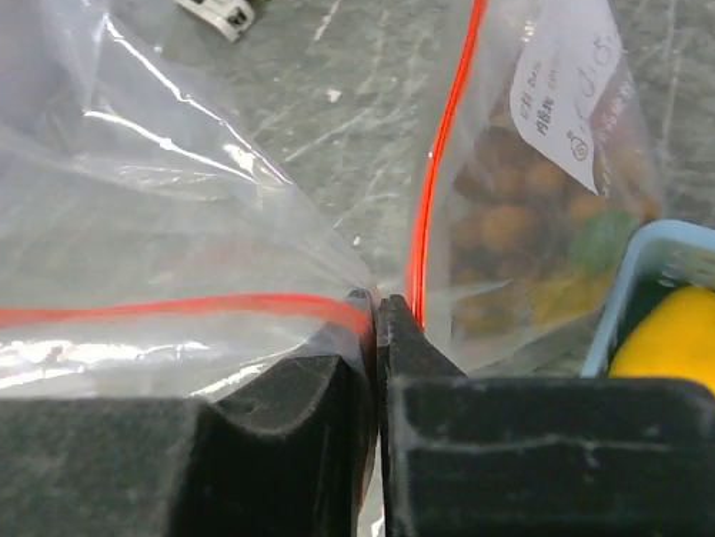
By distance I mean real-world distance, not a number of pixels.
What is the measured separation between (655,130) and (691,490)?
0.390 m

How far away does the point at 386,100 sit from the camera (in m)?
0.447

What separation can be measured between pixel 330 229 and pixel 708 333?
0.261 meters

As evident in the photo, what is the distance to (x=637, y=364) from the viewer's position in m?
0.272

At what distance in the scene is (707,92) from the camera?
0.355 meters

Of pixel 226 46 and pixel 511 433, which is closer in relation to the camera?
pixel 511 433

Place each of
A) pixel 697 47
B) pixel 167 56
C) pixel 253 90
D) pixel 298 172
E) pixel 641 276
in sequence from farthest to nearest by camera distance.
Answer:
1. pixel 167 56
2. pixel 253 90
3. pixel 298 172
4. pixel 697 47
5. pixel 641 276

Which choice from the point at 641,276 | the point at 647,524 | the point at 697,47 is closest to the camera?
the point at 647,524

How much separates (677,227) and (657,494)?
26.9 centimetres

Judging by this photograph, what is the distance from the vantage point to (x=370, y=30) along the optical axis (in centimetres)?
47.4

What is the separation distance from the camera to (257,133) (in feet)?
1.590

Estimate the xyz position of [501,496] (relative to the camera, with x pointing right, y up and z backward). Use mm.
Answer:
(9, -14, -35)

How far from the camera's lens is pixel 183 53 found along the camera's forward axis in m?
0.542

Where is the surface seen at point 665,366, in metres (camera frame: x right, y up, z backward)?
(0.150, -0.048, -0.265)

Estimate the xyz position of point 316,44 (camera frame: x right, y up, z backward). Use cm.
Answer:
(-3.7, 19.9, -49.2)

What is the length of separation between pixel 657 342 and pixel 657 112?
7.05 inches

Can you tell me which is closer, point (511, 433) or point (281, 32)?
point (511, 433)

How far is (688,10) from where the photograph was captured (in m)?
0.375

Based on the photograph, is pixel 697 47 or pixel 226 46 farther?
pixel 226 46

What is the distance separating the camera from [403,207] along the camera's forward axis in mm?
414

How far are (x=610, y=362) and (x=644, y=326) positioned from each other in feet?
0.085

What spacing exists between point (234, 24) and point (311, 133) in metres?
0.146

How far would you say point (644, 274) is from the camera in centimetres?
30.0
